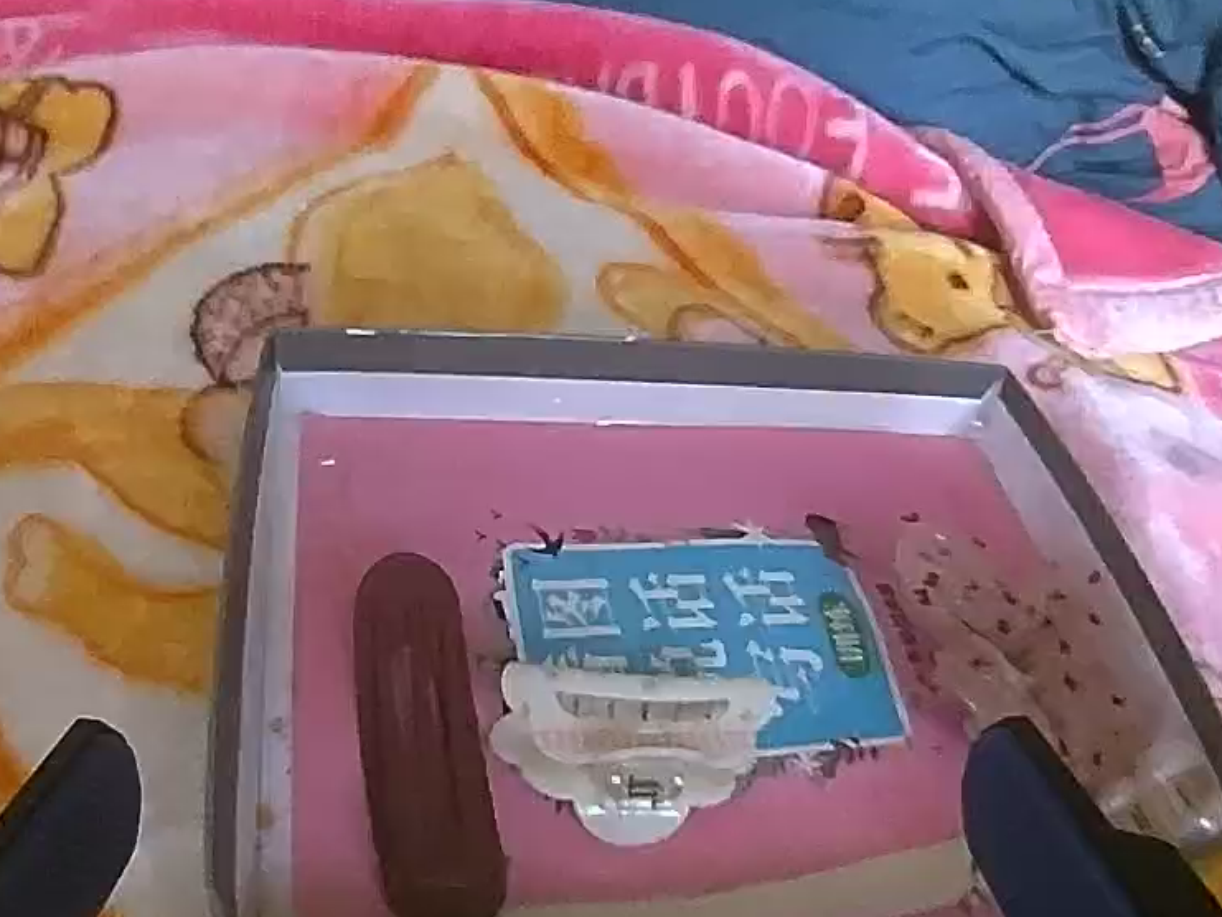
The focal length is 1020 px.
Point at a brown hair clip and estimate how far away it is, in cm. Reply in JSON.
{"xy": [424, 743], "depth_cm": 26.9}
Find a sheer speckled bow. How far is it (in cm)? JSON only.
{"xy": [1006, 627], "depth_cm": 30.0}
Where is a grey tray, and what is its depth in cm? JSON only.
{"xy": [248, 561], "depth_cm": 28.6}
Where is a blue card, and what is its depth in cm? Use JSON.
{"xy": [693, 644], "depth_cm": 31.3}
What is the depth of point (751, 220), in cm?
49.4
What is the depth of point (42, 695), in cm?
26.1
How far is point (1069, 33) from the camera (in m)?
0.55
